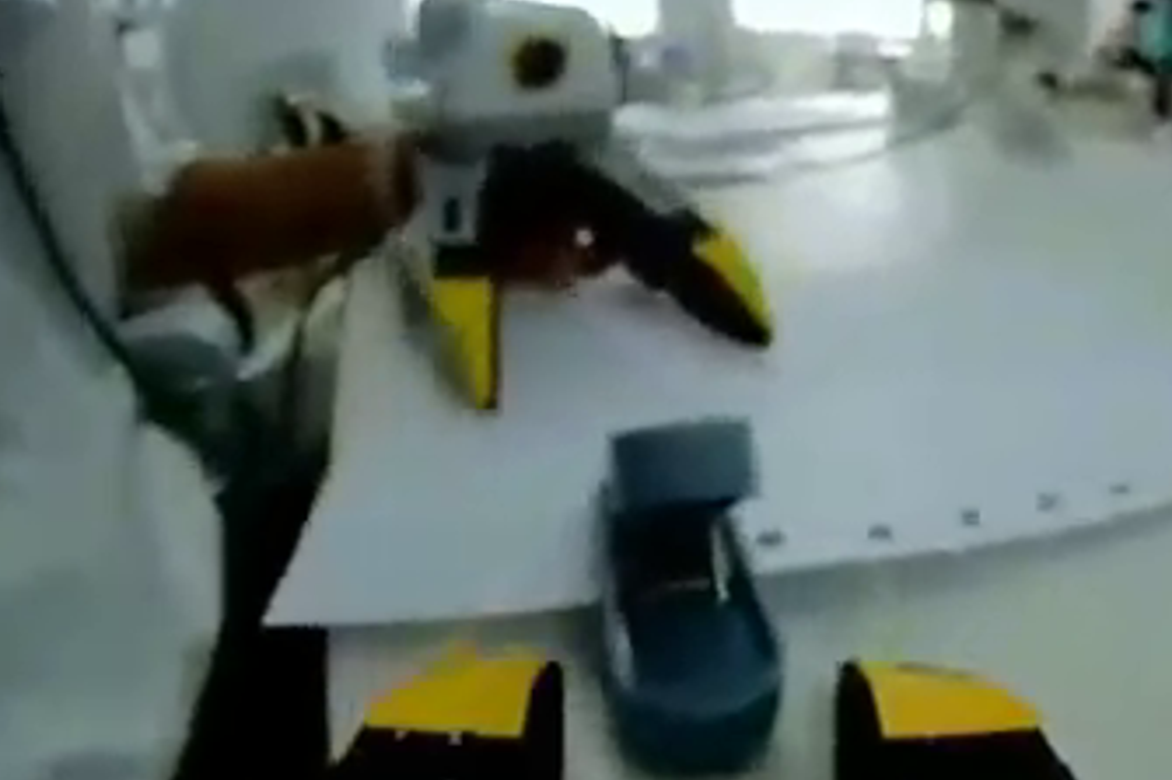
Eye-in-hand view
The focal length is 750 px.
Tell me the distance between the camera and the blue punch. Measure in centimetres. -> 12.1
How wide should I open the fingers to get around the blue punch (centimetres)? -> 2.7
